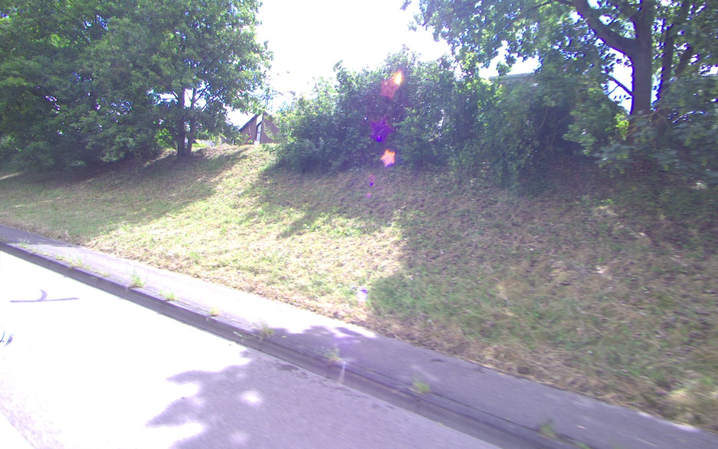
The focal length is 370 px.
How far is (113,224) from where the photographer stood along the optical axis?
11.7 metres

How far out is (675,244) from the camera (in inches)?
257

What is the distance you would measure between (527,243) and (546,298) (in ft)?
6.38

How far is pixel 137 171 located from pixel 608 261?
21.8 metres

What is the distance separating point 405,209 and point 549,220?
348 centimetres

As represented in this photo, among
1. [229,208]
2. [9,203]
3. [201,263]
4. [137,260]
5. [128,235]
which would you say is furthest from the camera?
[9,203]

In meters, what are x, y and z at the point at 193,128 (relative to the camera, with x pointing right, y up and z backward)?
(-8.88, 5.43, -19.54)

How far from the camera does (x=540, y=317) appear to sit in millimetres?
5155

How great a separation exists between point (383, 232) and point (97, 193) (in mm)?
15170

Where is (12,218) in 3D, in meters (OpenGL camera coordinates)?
(-12.83, 0.57, -13.59)

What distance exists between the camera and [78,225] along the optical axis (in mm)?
11838

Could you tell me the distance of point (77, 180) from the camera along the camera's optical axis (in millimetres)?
20148

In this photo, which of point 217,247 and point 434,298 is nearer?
point 434,298

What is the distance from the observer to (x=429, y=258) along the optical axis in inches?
289

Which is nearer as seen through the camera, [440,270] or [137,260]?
[440,270]

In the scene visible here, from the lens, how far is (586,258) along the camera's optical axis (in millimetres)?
6405

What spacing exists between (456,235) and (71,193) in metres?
18.9

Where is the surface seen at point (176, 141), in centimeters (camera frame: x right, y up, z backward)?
(-991, 484, -1989)

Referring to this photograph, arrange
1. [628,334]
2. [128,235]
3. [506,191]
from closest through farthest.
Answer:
[628,334]
[506,191]
[128,235]

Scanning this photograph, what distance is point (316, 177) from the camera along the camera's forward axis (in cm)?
1353

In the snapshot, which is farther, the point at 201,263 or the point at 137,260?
the point at 137,260

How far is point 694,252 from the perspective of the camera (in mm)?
6187

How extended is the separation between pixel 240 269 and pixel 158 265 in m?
2.07
